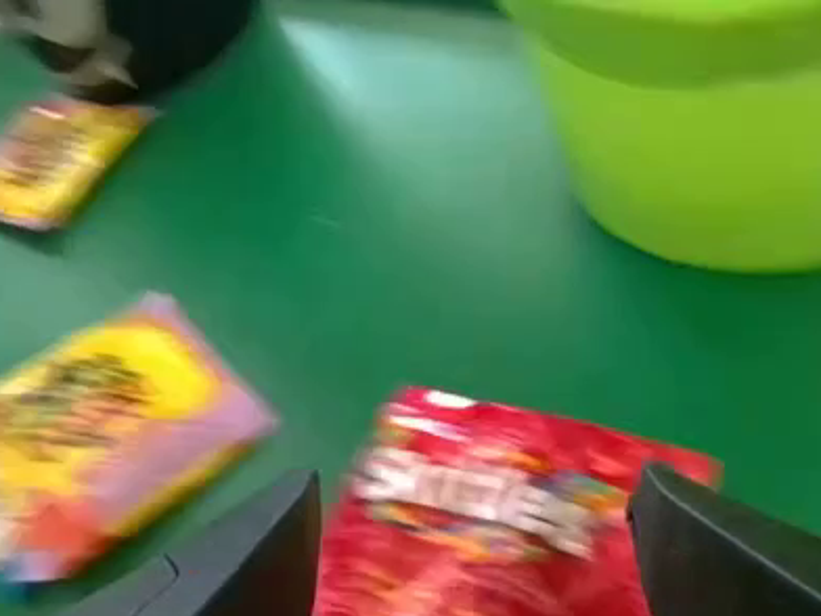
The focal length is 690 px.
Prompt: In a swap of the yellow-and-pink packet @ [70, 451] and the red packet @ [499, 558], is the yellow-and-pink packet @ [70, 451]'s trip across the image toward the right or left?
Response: Right.

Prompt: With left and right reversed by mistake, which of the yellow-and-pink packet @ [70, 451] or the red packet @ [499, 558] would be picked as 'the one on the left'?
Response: The red packet.

